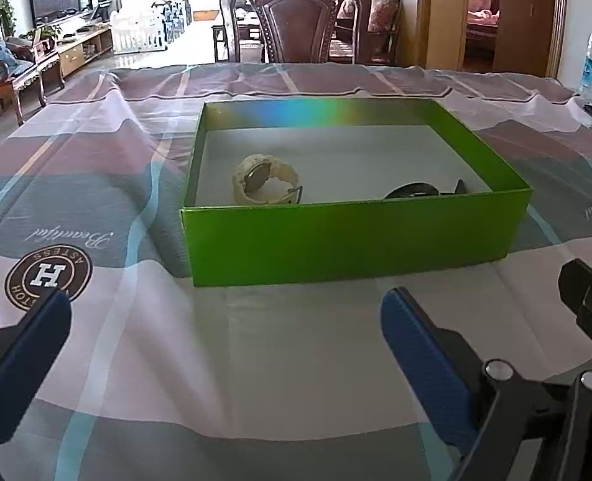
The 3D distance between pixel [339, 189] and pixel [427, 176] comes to 11.0cm.
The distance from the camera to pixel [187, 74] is 71.5cm.
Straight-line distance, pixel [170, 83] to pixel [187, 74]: 6.4cm.
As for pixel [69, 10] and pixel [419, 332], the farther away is pixel [69, 10].
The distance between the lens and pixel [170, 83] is 66.9cm.
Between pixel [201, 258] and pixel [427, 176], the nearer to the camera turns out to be pixel [201, 258].
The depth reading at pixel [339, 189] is 39.0cm.
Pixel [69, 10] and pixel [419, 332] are 519.6cm apart.
